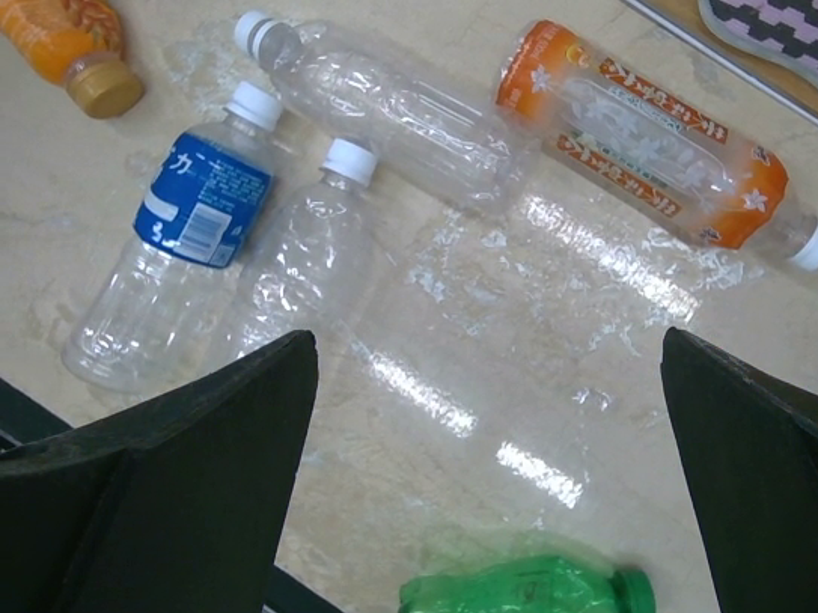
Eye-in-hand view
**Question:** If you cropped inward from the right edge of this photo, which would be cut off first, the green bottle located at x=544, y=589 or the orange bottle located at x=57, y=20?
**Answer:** The green bottle

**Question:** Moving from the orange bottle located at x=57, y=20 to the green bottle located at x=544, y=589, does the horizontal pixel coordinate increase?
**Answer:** Yes

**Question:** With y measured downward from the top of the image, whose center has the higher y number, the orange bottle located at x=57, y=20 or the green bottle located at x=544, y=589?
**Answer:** The green bottle

